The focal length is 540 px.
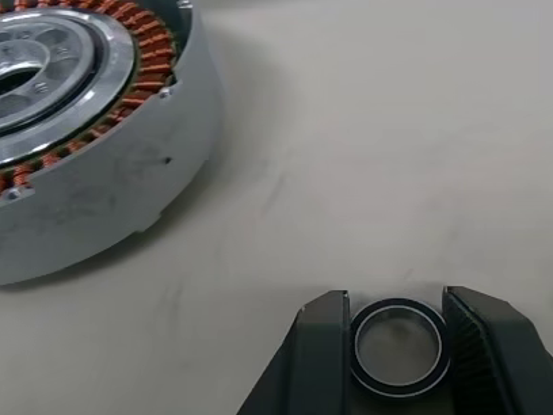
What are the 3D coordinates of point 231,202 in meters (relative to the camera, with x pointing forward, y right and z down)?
(0.127, -0.010, -0.001)

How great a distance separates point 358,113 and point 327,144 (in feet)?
0.044

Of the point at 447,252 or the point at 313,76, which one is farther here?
the point at 313,76

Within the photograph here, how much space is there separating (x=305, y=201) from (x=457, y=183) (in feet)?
0.114

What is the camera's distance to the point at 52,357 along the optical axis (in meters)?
0.108

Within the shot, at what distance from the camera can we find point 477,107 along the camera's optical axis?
5.25 inches

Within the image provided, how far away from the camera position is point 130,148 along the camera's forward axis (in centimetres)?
10.9

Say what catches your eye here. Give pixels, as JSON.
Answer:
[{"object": "small dark bearing ring", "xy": [400, 347]}]

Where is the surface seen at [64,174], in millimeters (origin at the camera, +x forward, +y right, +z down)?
(102, -38, -6)

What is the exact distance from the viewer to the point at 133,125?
107mm

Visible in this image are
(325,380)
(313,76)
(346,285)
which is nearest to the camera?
(325,380)

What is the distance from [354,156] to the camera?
0.129 metres

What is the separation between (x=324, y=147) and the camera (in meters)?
0.133

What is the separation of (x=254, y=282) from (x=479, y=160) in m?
0.059

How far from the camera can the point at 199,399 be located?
97mm

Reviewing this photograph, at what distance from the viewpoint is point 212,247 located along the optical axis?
11.9 centimetres

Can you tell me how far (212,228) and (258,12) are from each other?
0.275ft

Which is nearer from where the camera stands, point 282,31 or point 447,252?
point 447,252
